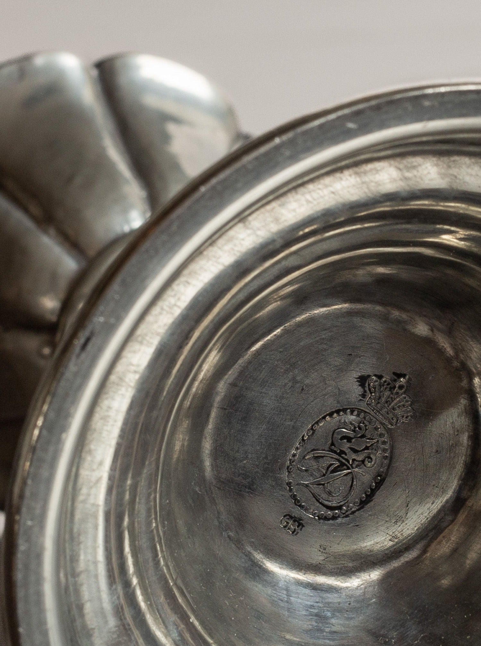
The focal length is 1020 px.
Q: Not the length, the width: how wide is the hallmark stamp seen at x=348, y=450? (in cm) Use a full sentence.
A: The hallmark stamp seen at x=348, y=450 is roughly 1.1 cm across.
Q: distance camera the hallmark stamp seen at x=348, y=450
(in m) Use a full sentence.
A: Seen from the camera, the hallmark stamp seen at x=348, y=450 lies at a depth of 0.122 m.
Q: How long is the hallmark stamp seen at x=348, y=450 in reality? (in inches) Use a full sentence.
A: Judging from the image, the hallmark stamp seen at x=348, y=450 is about 0.9 in long.
